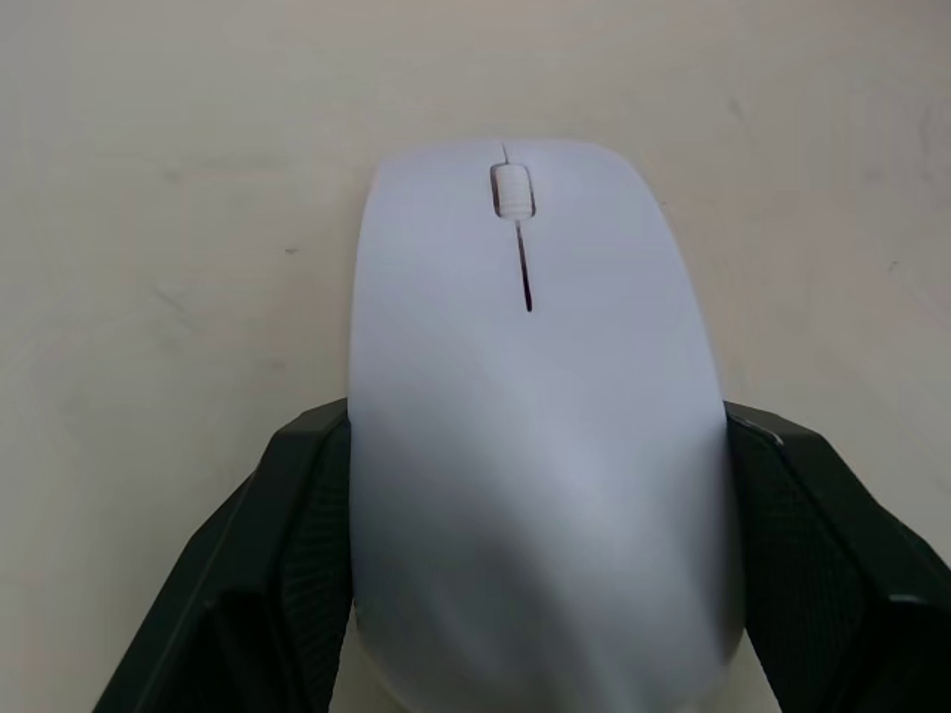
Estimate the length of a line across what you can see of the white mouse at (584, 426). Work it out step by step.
Physical size: about 5.4 cm
Endpoints: (353, 429), (724, 425)
Apparent size = sqrt((724 - 353)^2 + (429 - 425)^2) = 371 px
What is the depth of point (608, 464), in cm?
7.8
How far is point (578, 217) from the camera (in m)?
0.107
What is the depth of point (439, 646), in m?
0.076
